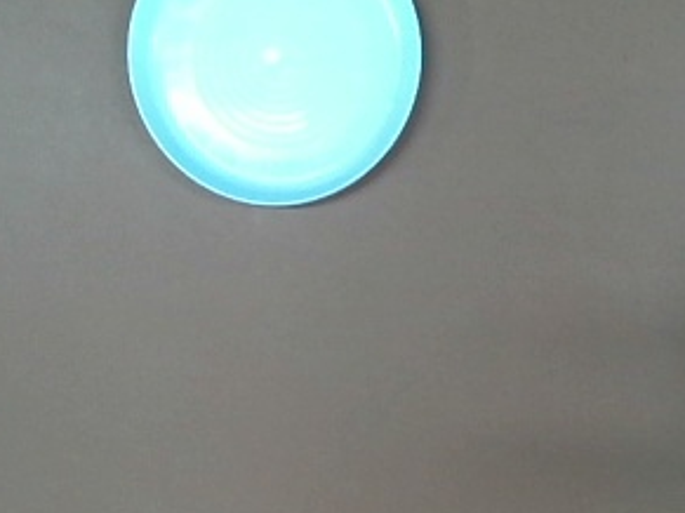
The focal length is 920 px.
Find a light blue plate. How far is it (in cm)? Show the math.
Pixel: (276, 24)
Edge pixels: (128, 54), (420, 54)
Span in the image = 420 - 128 = 292 px
Physical span: about 18.4 cm
Depth = focal length * physical span / span in the image = 920 * 18.4 / 292 = 58.0 cm
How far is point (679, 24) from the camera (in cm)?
57.6
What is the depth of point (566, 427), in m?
0.620
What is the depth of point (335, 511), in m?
0.634
